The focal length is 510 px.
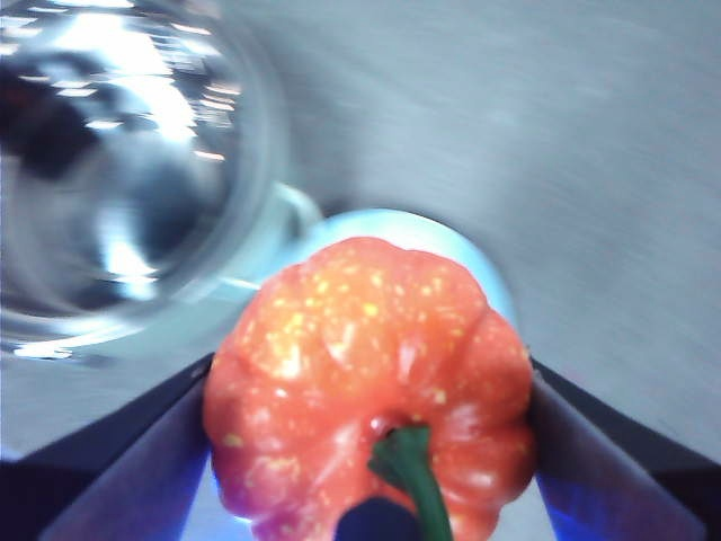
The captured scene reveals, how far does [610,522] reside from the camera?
97mm

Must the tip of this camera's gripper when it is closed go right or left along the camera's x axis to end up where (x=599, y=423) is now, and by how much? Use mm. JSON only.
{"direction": "right", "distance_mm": 45}

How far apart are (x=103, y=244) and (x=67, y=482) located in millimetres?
365

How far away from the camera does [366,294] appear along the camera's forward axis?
0.110m

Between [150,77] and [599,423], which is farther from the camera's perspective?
[150,77]

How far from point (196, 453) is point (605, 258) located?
1.356 ft

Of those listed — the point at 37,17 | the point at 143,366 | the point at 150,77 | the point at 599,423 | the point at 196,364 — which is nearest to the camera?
the point at 599,423

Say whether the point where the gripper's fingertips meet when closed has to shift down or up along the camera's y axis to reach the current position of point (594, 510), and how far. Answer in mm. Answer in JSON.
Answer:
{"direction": "down", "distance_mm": 22}

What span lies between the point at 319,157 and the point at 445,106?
12.5 cm

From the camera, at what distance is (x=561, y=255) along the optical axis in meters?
0.446

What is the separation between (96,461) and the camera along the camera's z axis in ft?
0.275

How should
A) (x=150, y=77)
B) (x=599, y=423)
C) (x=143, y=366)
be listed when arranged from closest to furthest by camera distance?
1. (x=599, y=423)
2. (x=150, y=77)
3. (x=143, y=366)

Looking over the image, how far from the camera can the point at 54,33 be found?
333 millimetres

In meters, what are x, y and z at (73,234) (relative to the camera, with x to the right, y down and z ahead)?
(-0.227, -0.026, 0.391)

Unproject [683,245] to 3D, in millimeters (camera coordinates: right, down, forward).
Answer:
(279, -21, 454)

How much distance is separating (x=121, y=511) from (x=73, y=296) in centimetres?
31.7

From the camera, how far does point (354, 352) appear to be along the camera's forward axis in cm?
10.5

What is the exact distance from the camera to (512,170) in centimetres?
45.7

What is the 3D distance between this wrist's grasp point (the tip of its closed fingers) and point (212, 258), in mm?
186

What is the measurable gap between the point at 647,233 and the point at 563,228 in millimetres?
75

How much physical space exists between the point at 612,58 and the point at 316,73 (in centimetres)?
28.0

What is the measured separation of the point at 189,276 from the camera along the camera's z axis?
29.3 centimetres

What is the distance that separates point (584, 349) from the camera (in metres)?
0.433

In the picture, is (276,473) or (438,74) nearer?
(276,473)

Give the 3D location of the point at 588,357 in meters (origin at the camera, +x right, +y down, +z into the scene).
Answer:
(0.186, 0.075, 0.432)

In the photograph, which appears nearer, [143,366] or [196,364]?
[196,364]

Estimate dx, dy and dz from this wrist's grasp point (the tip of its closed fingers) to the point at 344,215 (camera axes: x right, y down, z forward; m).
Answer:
(-0.022, -0.072, 0.303)
